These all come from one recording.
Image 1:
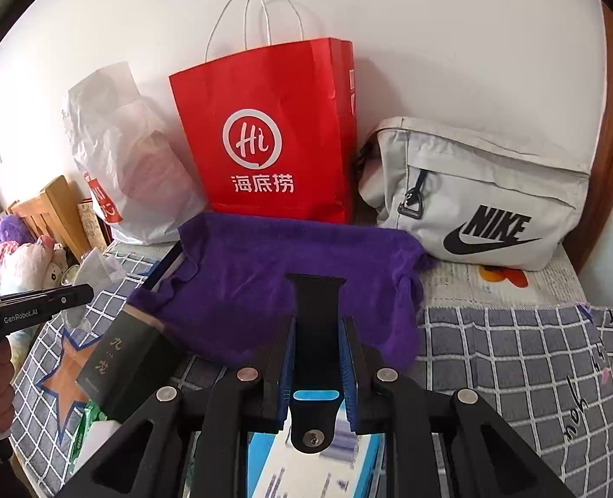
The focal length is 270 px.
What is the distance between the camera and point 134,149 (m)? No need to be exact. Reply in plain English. I'd estimate 0.32 metres.
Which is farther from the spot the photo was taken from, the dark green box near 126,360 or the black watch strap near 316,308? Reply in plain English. The dark green box, it's more distant.
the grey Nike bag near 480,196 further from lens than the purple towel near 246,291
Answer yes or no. No.
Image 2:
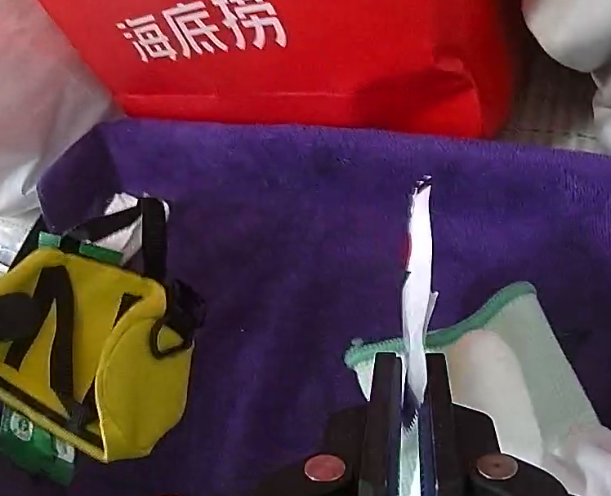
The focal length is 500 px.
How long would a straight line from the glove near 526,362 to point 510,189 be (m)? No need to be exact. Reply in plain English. About 0.07 metres.
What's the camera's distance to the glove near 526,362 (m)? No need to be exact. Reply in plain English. 0.13 metres.
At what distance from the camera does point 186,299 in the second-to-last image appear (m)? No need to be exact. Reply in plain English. 0.33 metres, roughly.
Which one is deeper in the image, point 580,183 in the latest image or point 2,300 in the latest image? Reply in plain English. The farther one is point 2,300 in the latest image.
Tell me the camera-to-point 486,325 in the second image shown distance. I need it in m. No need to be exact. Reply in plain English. The depth is 0.14 metres.
